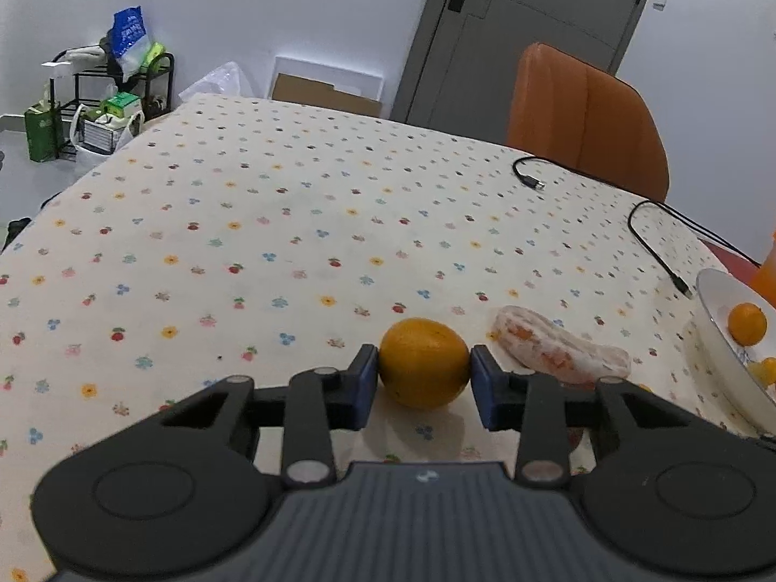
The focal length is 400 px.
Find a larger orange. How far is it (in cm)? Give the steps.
Pixel: (423, 355)
Opposite edges: (424, 318), (424, 409)
Apparent size = 409 - 318 = 91 px
True size ~ 3.5 cm
Distance from the camera = focal length * true size / apparent size = 400 * 3.5 / 91 = 15.4 cm
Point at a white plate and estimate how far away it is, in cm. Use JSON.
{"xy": [719, 292], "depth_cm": 31.5}
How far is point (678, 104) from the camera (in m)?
1.161
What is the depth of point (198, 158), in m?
0.269
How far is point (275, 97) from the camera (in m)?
1.442
